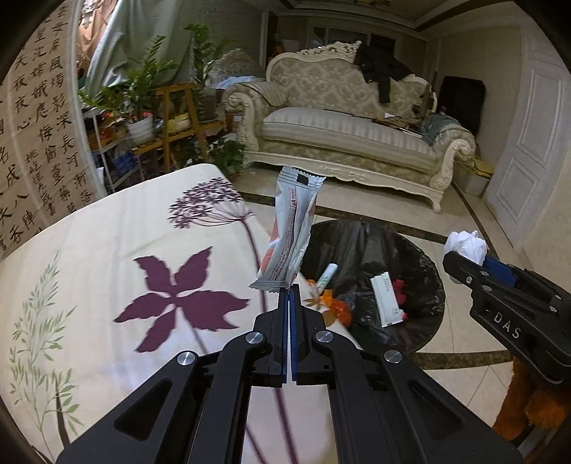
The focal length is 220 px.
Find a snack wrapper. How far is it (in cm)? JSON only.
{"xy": [298, 187], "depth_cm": 11.2}
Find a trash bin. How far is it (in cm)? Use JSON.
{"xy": [365, 250], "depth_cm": 39.8}
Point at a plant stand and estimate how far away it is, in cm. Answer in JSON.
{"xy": [197, 129], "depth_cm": 104.4}
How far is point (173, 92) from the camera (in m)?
0.840
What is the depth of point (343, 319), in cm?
30.1
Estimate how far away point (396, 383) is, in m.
0.051
